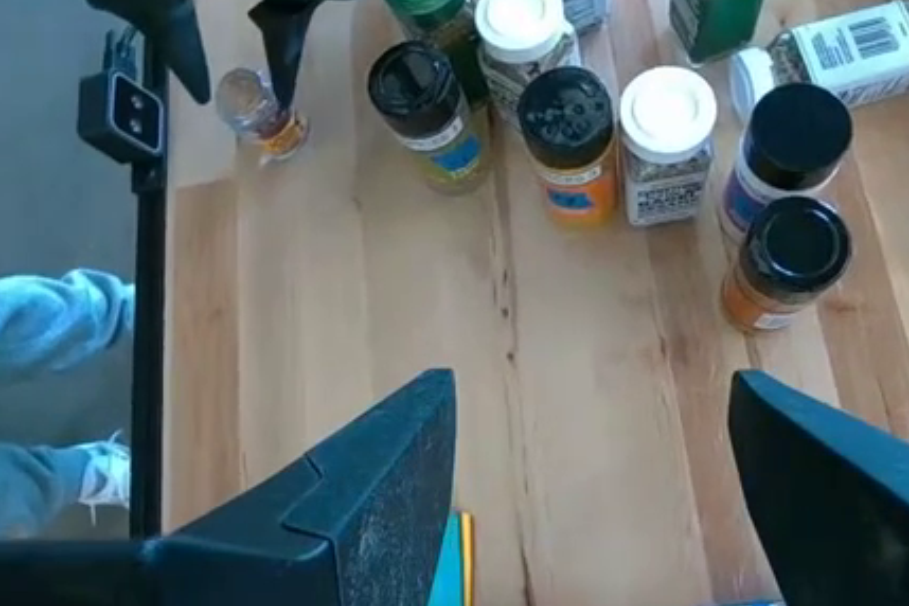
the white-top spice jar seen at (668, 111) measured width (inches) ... 1.6
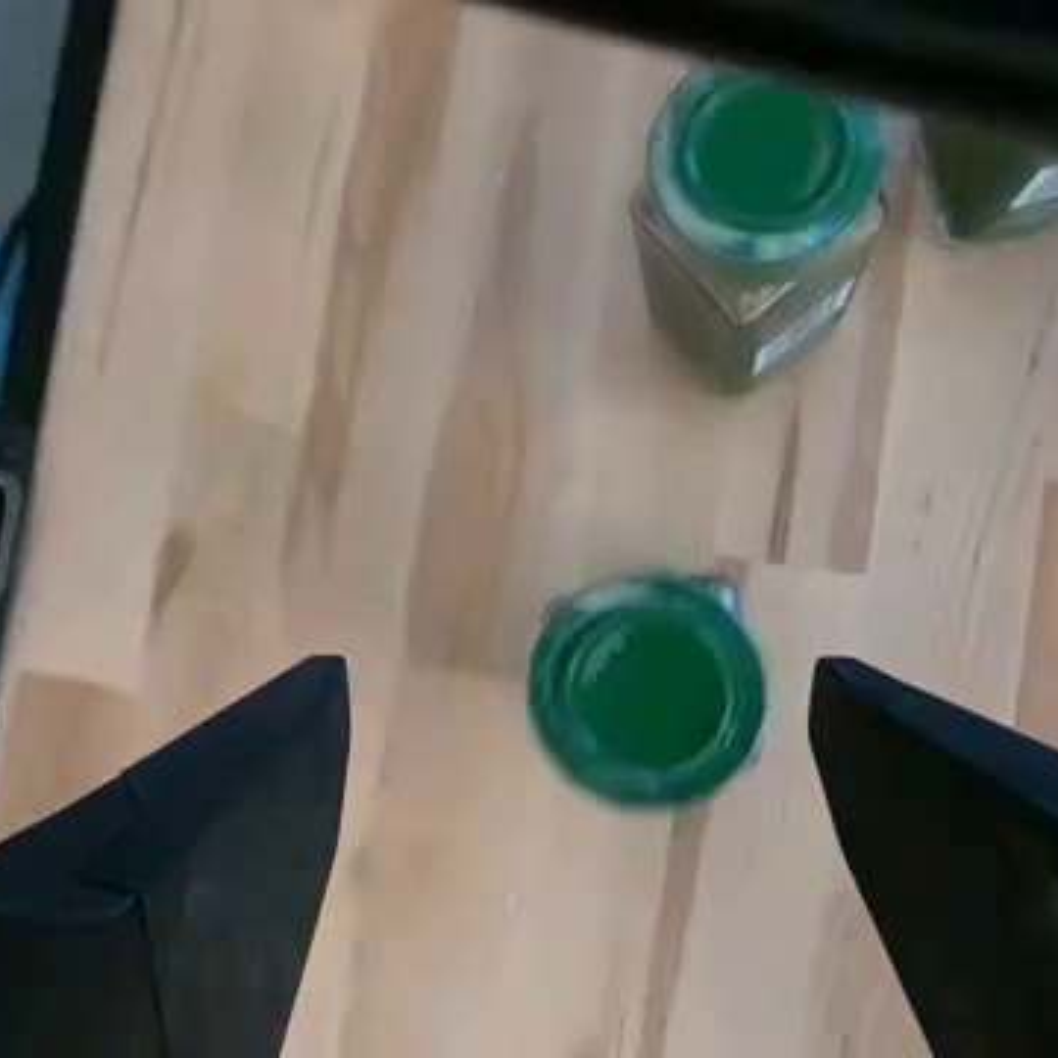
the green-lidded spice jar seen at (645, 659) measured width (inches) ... 1.7
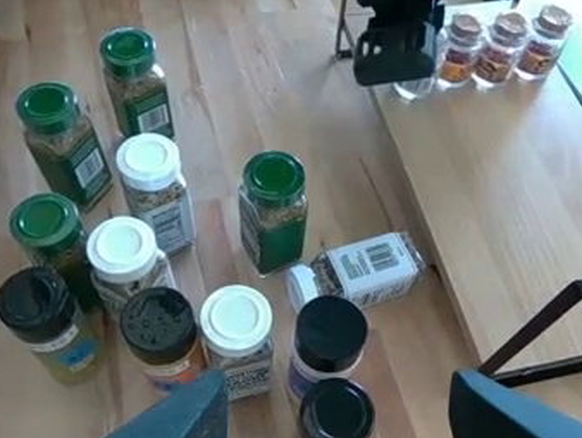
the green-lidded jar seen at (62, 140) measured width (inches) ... 2.1
